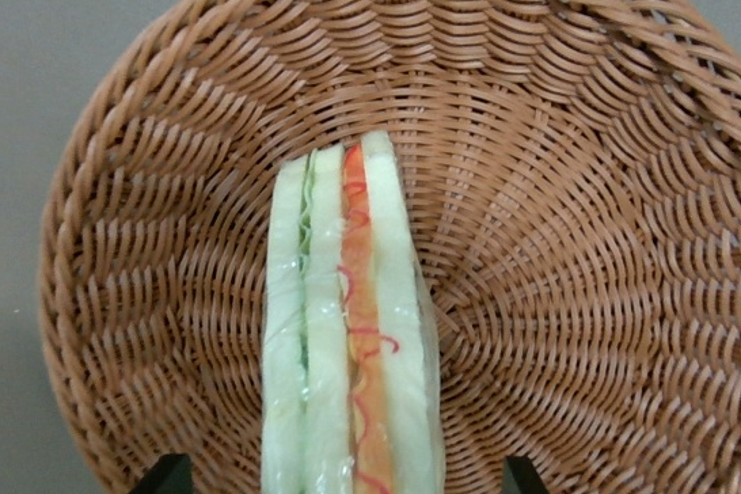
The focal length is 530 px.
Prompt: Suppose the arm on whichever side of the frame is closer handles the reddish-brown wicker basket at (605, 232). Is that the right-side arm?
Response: Yes

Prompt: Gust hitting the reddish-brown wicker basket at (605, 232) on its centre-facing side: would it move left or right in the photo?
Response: Right

